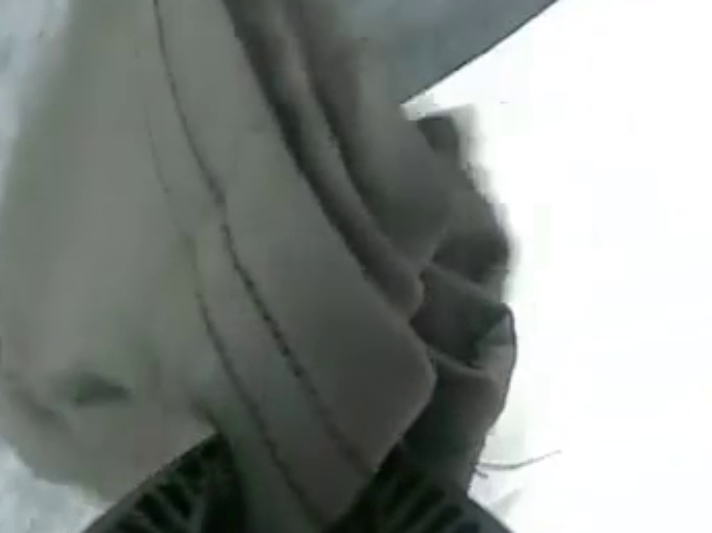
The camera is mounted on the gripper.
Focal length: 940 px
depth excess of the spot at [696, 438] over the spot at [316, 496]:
0.102 m
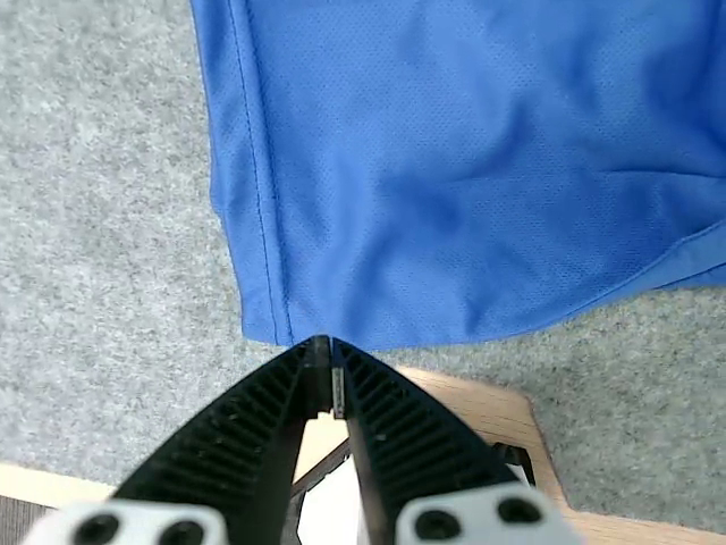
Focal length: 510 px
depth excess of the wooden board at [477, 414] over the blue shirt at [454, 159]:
0.032 m
